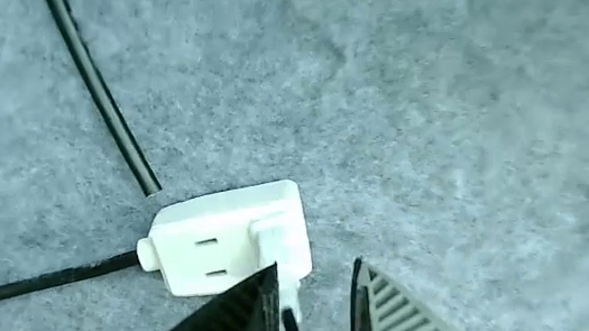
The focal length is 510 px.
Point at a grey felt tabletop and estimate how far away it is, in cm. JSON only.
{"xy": [487, 109], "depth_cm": 16.4}
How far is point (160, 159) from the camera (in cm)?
16.5
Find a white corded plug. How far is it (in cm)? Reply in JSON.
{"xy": [276, 242], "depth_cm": 14.5}
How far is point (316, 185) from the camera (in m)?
0.172
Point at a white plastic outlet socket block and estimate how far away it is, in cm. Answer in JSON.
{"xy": [211, 245], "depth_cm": 16.0}
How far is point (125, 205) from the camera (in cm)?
17.1
